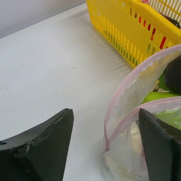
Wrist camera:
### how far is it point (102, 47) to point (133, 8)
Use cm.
26.9

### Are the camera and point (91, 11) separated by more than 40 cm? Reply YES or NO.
YES

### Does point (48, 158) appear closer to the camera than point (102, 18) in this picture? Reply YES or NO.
YES

